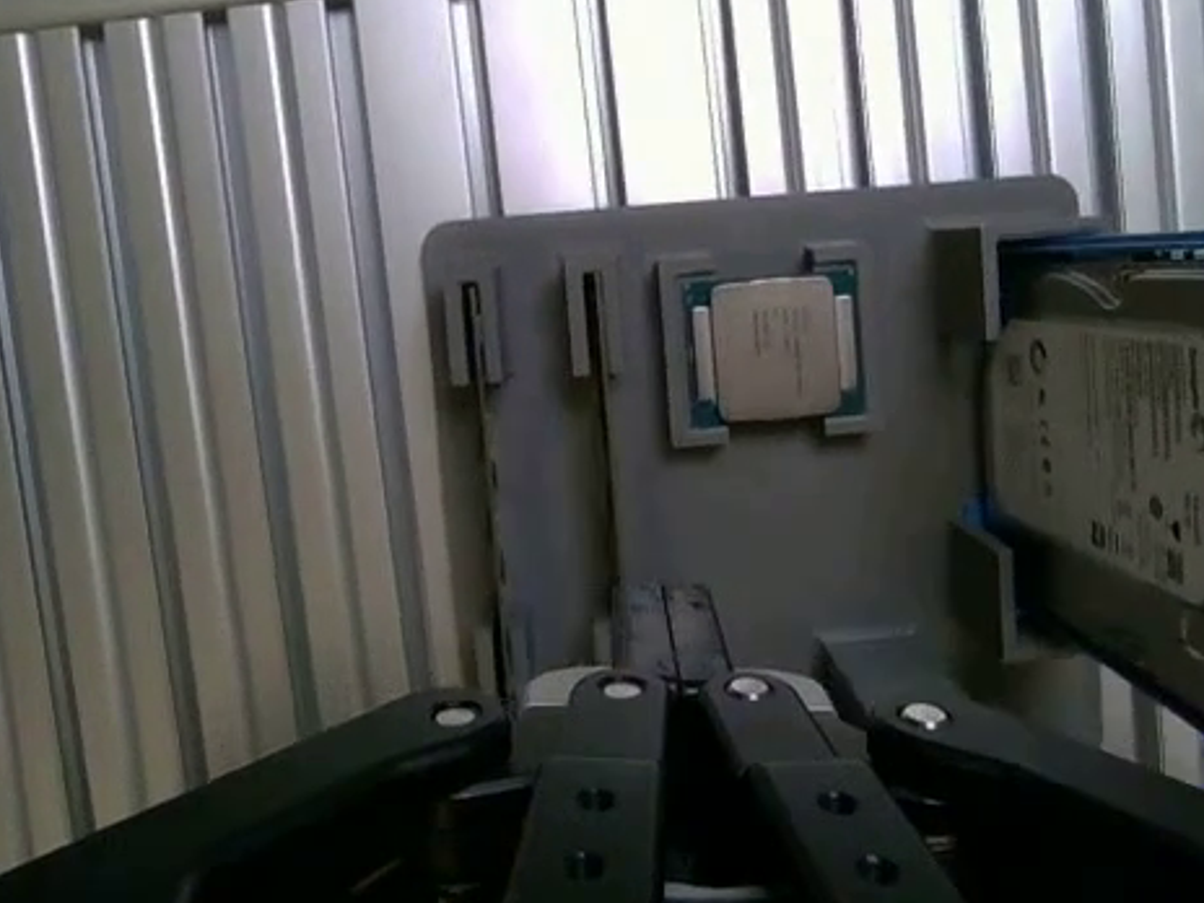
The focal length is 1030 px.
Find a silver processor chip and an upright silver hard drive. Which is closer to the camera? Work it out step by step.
Silver processor chip: at (771, 346), depth ≈ 30.9 cm
Upright silver hard drive: at (1166, 486), depth ≈ 22.3 cm
Compare the depths: 22.3 < 30.9
Closer: upright silver hard drive
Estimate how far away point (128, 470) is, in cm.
33.4
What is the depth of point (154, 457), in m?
0.34
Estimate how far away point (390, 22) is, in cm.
32.7
